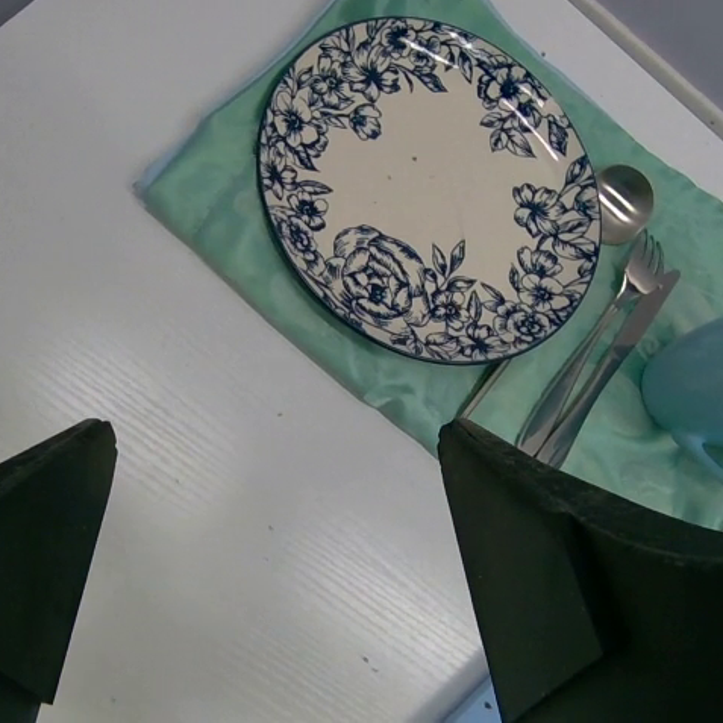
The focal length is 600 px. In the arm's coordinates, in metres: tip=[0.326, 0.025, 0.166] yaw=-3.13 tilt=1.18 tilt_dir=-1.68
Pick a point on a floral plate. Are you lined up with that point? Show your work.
Floral plate: pixel (425, 184)
Spot straight below the gripper: (202, 481)
Error right in the picture ≈ 0.121 m
Error up in the picture ≈ 0.174 m
Picture right, in the arm's axes = (cos(yaw), sin(yaw)) = (cos(-3.13), sin(-3.13)) = (-1.000, -0.012)
Picture up, in the arm's axes = (-sin(yaw), cos(yaw)) = (0.012, -1.000)
Move = error right * picture right + error up * picture up = 0.121 * (-1.000, -0.012) + 0.174 * (0.012, -1.000) = (-0.119, -0.175) m
Target = tip + move = (0.326, 0.025) + (-0.119, -0.175) = (0.207, -0.150) m
Length of the move = sqrt((-0.119)^2 + (-0.175)^2) = 0.212 m
Lined up (within 0.02 m)? 0.212 >= 0.02, so no
